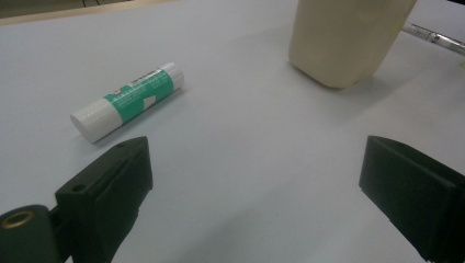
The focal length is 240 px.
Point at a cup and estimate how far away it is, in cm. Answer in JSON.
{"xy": [346, 37], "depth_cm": 20.1}
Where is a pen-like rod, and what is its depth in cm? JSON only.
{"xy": [432, 36], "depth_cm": 32.9}
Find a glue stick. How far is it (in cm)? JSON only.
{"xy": [129, 99], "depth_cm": 18.9}
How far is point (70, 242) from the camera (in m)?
0.059
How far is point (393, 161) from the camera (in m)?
0.077
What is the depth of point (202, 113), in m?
0.212
